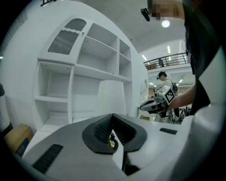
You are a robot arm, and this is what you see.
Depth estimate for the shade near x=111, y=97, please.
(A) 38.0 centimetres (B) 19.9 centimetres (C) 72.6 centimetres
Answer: (B)
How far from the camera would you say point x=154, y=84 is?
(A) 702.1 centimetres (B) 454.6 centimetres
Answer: (B)
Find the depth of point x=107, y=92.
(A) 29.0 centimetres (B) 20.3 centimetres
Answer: (B)
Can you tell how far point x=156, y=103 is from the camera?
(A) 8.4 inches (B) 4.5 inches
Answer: (A)
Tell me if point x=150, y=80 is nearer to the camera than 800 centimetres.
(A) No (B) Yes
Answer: (B)
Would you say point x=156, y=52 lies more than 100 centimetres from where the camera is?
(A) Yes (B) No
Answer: (A)
